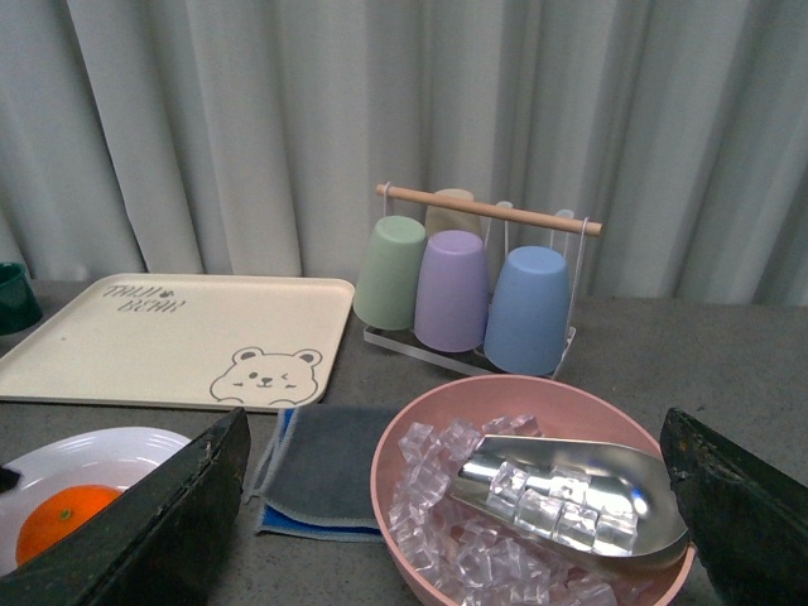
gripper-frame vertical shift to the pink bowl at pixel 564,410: down by 19.7 cm
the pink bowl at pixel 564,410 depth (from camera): 39.4 cm
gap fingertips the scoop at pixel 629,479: 26.7 cm
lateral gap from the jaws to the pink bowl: right by 11.7 cm
